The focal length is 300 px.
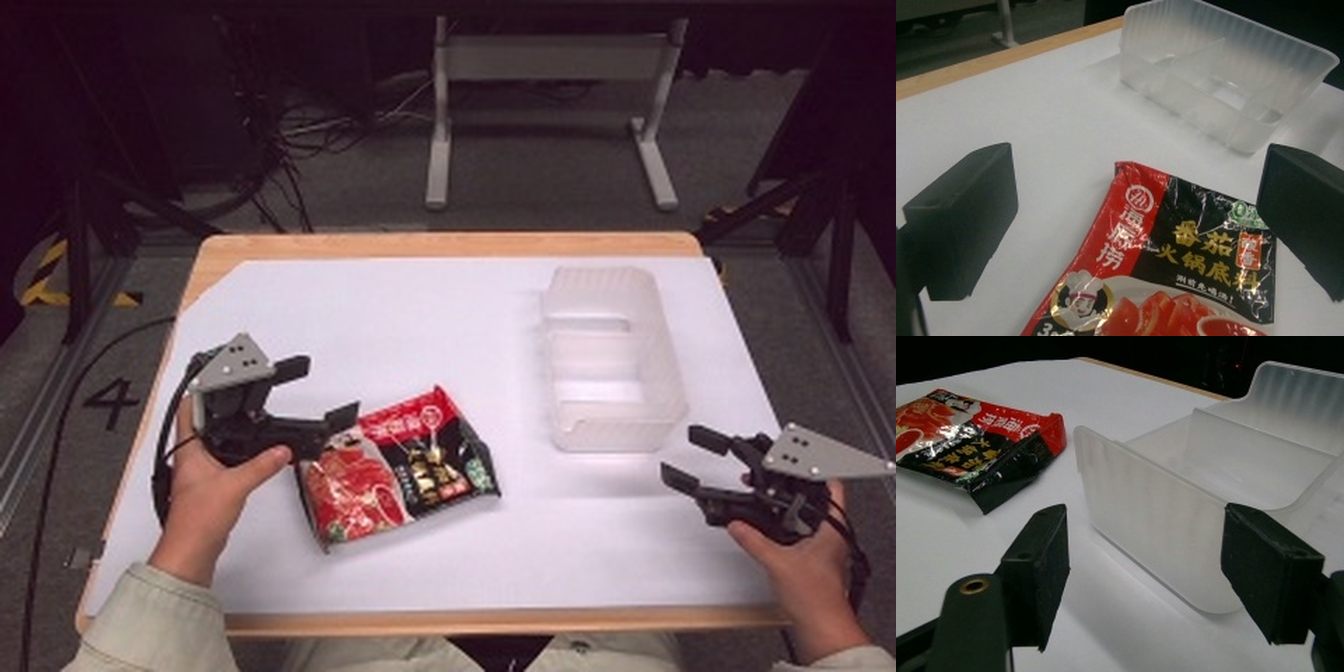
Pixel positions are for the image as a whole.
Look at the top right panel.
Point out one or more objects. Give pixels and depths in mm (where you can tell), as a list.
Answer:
- packet (1172, 258): 235 mm
- clear plastic bin (1233, 77)

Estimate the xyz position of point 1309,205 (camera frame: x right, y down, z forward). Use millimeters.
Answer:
(50, 10, 80)

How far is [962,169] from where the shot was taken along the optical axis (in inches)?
3.11

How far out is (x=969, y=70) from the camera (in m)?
0.43

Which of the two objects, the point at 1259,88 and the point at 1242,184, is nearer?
the point at 1242,184

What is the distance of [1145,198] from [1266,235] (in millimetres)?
105

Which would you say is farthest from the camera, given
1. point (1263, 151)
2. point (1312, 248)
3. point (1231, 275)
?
point (1263, 151)

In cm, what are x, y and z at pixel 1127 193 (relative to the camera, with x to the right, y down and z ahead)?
(0.7, 2.3, 26.7)

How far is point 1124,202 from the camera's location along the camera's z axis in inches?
10.13

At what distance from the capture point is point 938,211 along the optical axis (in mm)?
63

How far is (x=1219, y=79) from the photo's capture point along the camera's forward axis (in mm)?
455

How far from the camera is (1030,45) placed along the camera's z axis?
1.646 feet

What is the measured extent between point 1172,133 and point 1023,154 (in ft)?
0.57

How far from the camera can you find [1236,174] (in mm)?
330

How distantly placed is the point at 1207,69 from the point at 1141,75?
109mm

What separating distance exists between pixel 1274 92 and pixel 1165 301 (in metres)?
0.33

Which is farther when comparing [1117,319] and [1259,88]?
[1259,88]

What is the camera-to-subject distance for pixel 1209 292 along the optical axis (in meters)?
0.21
